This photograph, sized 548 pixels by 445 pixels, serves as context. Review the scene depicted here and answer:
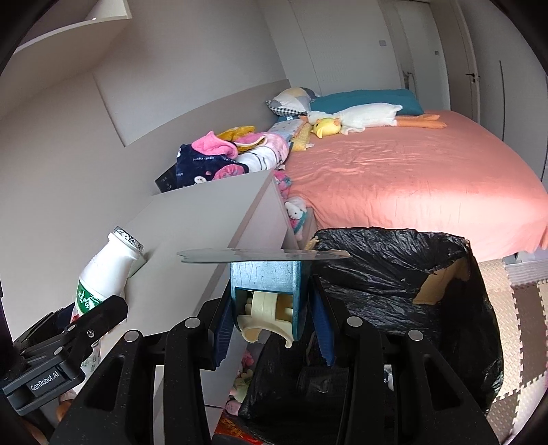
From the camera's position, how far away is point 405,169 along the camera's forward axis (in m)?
0.81

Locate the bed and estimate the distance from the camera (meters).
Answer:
[411, 171], 0.787 meters

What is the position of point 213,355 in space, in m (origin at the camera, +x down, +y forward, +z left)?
(0.046, 0.066, 0.023)

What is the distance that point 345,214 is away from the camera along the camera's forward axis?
832mm

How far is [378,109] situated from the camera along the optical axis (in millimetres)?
1214

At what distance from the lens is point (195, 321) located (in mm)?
76

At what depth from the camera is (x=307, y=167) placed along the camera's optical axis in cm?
105.1

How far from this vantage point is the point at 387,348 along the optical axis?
0.209 feet

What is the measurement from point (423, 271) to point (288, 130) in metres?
1.34

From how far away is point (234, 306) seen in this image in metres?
0.10

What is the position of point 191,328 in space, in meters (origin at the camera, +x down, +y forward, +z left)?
(0.038, 0.071, 0.033)

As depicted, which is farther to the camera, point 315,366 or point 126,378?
point 315,366

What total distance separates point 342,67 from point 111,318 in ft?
10.08

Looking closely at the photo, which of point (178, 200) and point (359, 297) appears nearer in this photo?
point (359, 297)

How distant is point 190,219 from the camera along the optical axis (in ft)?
1.40

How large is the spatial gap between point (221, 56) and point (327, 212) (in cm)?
124.7

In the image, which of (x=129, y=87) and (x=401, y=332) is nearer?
(x=401, y=332)

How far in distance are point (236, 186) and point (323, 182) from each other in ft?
1.76
